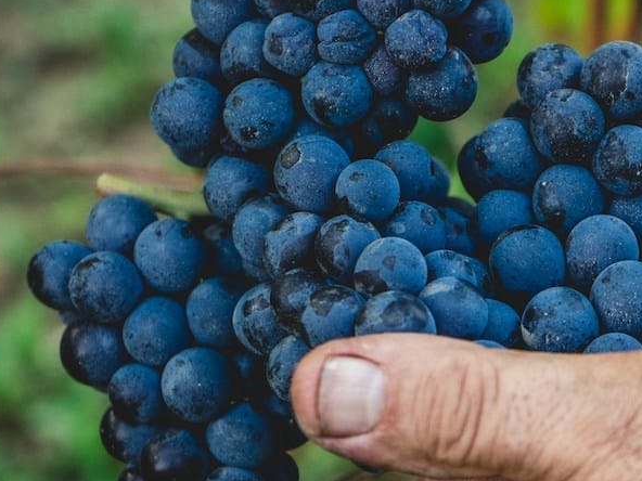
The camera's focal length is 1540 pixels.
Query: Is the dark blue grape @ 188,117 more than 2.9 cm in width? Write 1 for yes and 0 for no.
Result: 0
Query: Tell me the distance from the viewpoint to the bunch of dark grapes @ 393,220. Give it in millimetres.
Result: 269 mm or so.
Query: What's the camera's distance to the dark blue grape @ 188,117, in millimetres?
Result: Looks like 280 mm.
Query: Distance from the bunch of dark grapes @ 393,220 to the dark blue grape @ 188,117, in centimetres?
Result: 4.4 cm or so.
